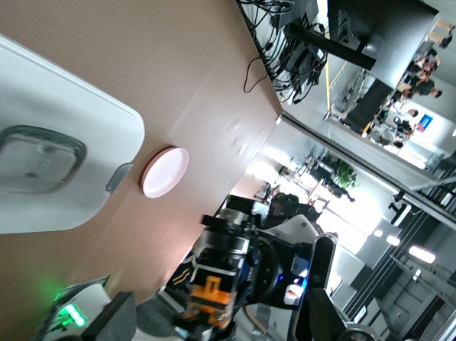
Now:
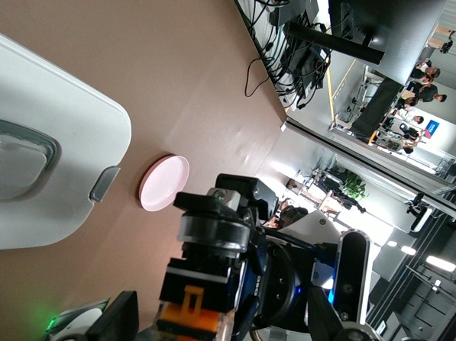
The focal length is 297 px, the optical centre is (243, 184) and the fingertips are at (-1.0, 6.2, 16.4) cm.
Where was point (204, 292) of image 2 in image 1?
[219, 280]
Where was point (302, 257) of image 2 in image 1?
[284, 252]
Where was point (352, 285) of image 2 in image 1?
[320, 276]
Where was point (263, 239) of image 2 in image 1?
[256, 241]
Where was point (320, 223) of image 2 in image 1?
[301, 225]
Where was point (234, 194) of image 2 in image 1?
[239, 213]
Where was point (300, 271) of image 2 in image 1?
[283, 263]
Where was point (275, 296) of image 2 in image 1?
[262, 281]
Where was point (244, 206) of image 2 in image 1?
[245, 220]
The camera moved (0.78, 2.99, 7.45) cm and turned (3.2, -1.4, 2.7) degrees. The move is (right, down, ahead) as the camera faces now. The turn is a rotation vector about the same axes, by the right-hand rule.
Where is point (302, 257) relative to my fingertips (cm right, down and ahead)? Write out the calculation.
In image 1: (284, 252)
Lens distortion: small
With the camera's turn undone = (284, 252) rotated by (-3.2, 1.4, -2.7) degrees = (296, 268)
Shift in y = 268 - 257 = 11 px
Pixels from centre = 268 - 184 = 84 px
Depth = (focal length * move down - pixels from centre * move ahead) / shift = (297 * 2.99 - 84 * 7.45) / 11 = (888.03 - 625.8) / 11 = 262.23 / 11 = 23.8 cm
Right of the camera = (x - centre x) * depth / focal length = (302 - 243) * 23.8 / 297 = 4.7 cm
Down from the camera = (y - centre y) * depth / focal length = (257 - 184) * 23.8 / 297 = 5.8 cm
From the fingertips = (right, down, depth) - fingertips = (4.7, 5.8, 23.8) - (-1.0, 6.2, 16.4) = (5.7, -0.4, 7.4) cm
If I closed now, would that point be between the fingertips? no
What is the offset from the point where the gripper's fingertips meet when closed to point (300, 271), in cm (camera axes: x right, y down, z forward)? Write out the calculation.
In image 1: (283, 263)
Lens distortion: small
With the camera's turn undone = (283, 263) rotated by (-3.2, 1.4, -2.7) degrees = (295, 279)
Shift in y = 279 - 271 = 8 px, too small to triangulate
Estimated depth: about 24.1 cm
Right of the camera = (x - centre x) * depth / focal length = (300 - 243) * 24.1 / 297 = 4.6 cm
Down from the camera = (y - centre y) * depth / focal length = (271 - 184) * 24.1 / 297 = 7.1 cm
From the fingertips = (right, down, depth) - fingertips = (4.6, 7.1, 24.1) - (-1.0, 6.2, 16.4) = (5.6, 0.9, 7.7) cm
If I closed now, would that point be between the fingertips? no
